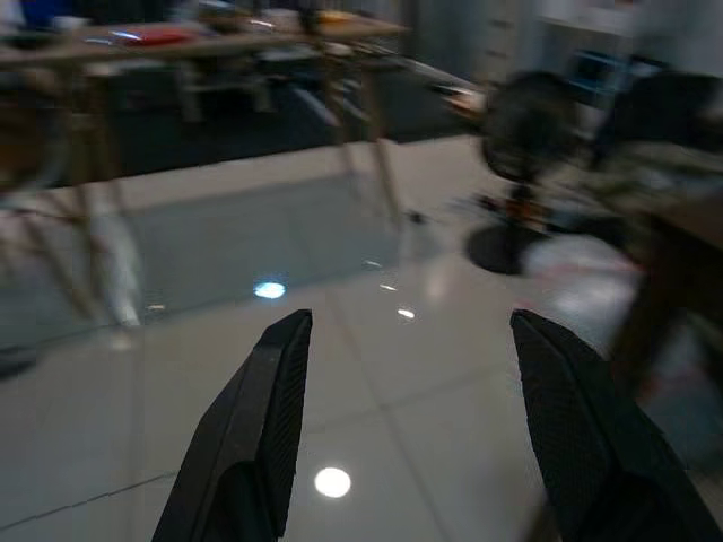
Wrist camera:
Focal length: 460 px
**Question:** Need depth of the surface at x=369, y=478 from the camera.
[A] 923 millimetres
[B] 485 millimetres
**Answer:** A

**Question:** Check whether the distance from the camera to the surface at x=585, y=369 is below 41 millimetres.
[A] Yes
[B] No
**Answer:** B

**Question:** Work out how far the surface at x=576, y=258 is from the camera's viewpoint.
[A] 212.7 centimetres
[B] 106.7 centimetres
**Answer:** B

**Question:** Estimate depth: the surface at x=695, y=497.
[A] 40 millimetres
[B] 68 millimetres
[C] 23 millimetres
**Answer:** B

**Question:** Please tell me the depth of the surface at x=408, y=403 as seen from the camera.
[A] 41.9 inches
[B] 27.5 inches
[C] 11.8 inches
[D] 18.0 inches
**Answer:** A

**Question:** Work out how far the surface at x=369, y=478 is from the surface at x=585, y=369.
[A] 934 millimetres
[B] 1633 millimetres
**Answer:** A

